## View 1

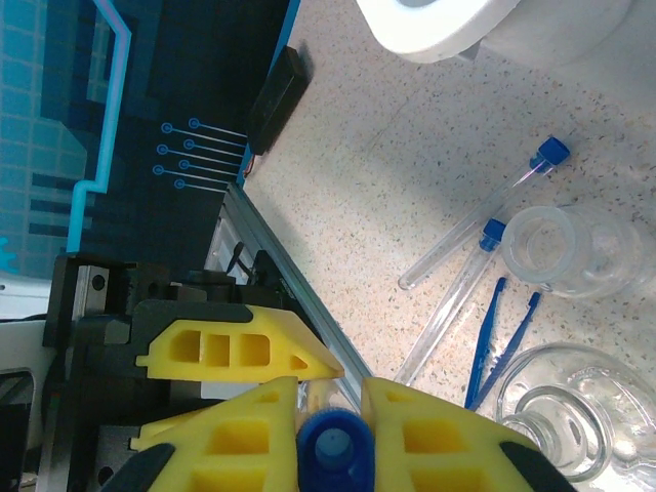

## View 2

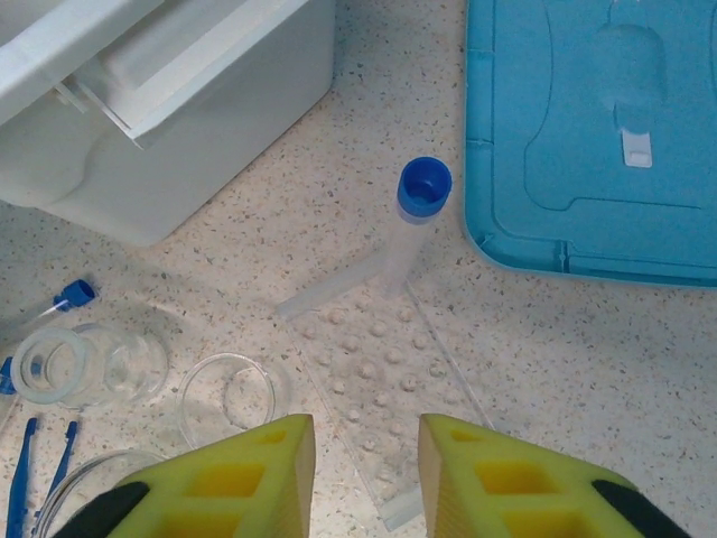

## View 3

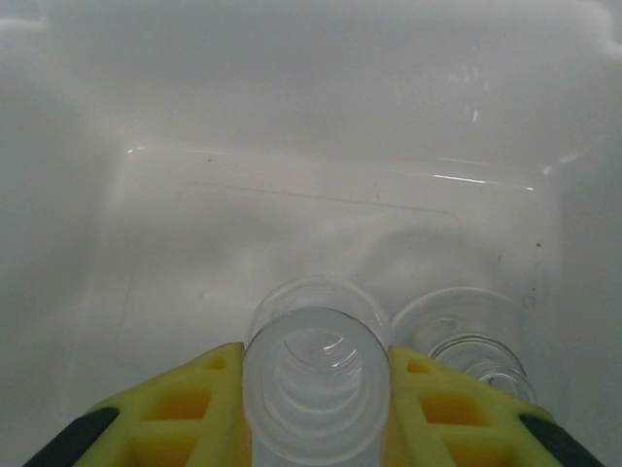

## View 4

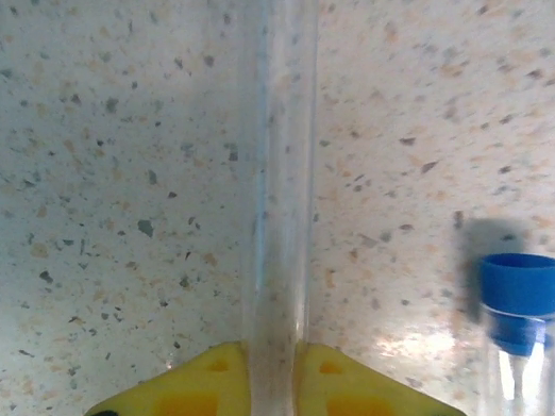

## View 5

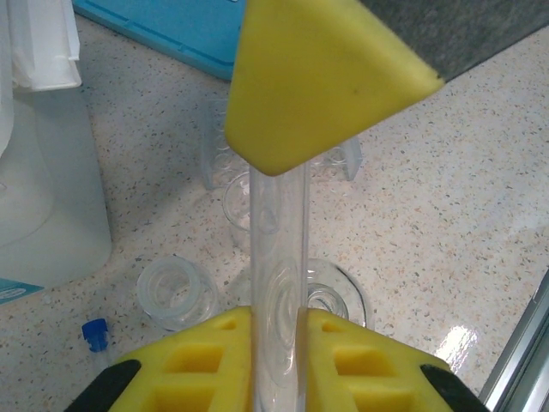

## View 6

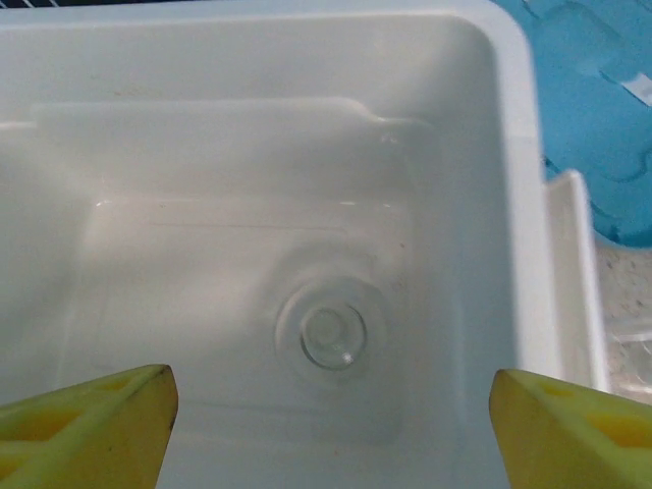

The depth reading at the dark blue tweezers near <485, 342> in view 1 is 27.4 cm.
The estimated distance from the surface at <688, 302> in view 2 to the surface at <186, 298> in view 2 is 32.7 cm.
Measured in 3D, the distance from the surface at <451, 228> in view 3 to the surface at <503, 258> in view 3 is 3.2 cm.
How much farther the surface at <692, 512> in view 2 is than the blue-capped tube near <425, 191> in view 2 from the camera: 12.5 cm.
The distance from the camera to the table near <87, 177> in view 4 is 9.5 cm.
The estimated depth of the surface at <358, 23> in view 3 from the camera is 12.8 cm.
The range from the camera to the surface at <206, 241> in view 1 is 77.9 cm.
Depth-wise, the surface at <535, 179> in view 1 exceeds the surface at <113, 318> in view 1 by 12.2 cm.
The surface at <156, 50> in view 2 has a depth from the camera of 15.6 cm.
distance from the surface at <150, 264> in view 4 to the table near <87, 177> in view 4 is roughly 2.5 cm
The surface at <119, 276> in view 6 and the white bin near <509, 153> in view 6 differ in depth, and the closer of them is the white bin near <509, 153> in view 6.
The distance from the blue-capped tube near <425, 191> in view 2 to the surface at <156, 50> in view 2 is 11.1 cm.
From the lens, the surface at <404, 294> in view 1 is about 34.7 cm away.
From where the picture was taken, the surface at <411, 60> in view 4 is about 9.2 cm away.
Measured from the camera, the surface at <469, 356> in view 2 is 27.5 cm away.
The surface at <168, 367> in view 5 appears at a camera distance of 6.4 cm.
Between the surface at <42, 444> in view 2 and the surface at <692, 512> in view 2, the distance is 38.8 cm.
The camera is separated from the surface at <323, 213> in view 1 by 46.7 cm.
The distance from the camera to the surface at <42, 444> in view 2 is 26.3 cm.
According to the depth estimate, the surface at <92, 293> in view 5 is 25.7 cm from the camera.
